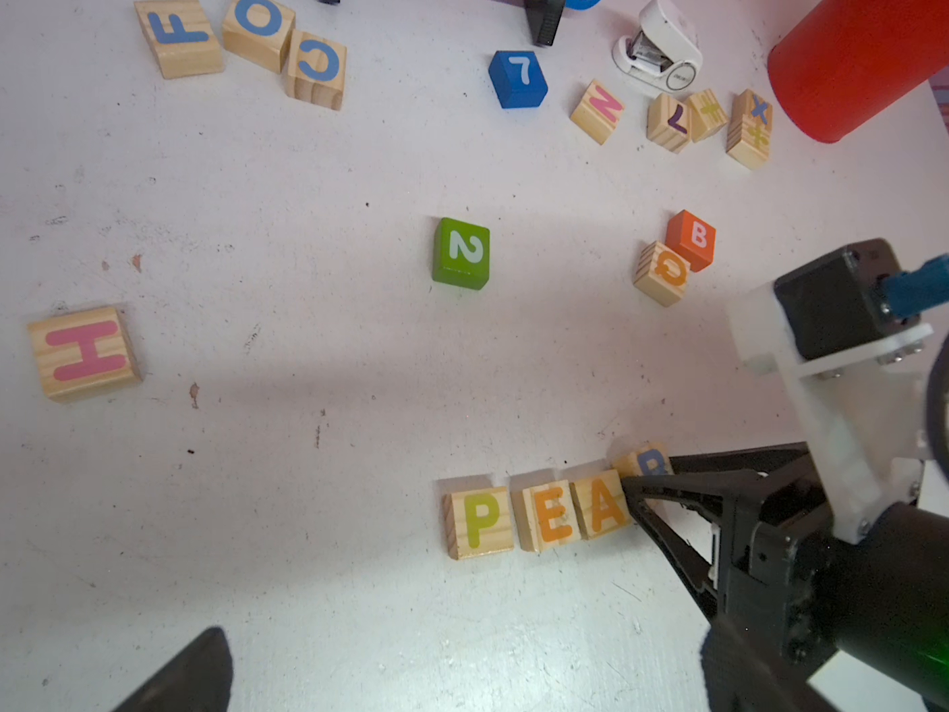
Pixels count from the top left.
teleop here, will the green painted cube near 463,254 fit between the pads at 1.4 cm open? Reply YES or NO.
NO.
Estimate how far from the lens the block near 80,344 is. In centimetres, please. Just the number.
18.1
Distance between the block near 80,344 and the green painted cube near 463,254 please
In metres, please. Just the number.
0.178
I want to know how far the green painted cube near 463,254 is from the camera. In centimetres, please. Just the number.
24.9
